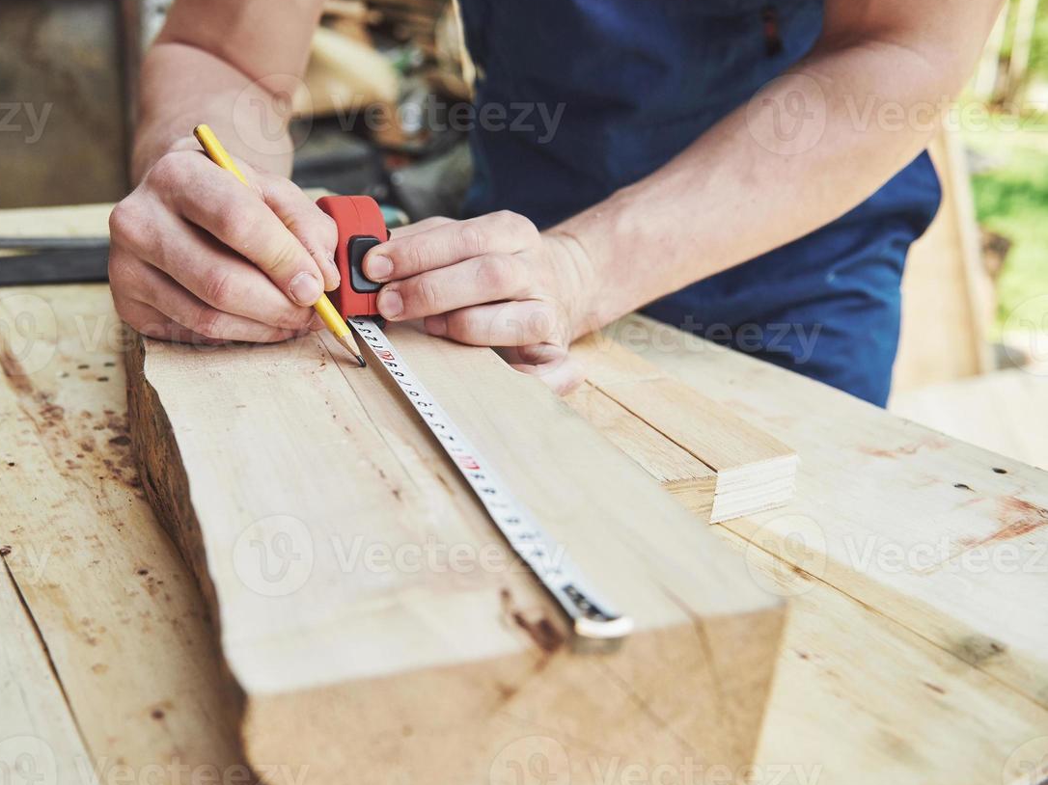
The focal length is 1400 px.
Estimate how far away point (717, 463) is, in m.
0.691
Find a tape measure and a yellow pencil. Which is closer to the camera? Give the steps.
Tape measure: pixel (450, 433), depth ~ 64.6 cm
Yellow pencil: pixel (322, 301), depth ~ 73.0 cm
Comparison: 64.6 < 73.0
Answer: tape measure
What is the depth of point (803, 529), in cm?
69.4
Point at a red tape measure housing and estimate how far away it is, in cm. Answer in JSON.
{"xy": [353, 250], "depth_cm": 74.6}
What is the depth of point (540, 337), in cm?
76.1
